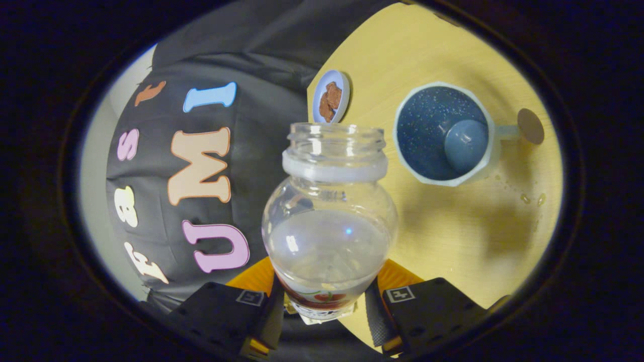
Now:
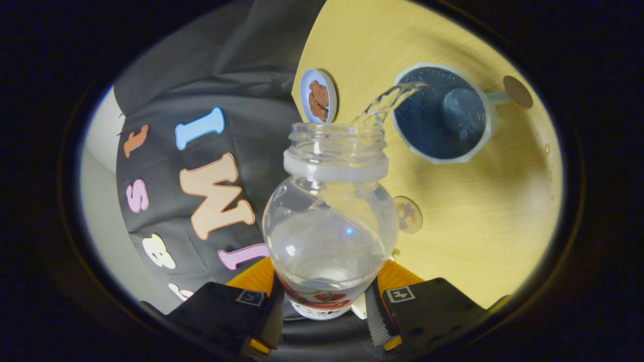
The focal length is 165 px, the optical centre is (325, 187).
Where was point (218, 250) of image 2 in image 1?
[184, 219]
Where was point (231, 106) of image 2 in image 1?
[247, 85]
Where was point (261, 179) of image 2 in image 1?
[249, 162]
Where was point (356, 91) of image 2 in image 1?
[368, 102]
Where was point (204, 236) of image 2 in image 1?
[175, 202]
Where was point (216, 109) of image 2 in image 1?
[232, 84]
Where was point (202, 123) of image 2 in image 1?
[214, 93]
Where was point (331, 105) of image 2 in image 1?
[340, 108]
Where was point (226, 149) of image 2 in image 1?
[226, 123]
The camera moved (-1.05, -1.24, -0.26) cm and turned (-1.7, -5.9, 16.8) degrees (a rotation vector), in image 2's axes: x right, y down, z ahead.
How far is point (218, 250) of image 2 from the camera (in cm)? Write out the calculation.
In image 1: (184, 219)
Lens distortion: too large to triangulate
Depth ≈ 56.9 cm
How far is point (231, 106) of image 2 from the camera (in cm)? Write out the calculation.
In image 1: (247, 85)
Lens distortion: too large to triangulate
Depth ≈ 62.7 cm
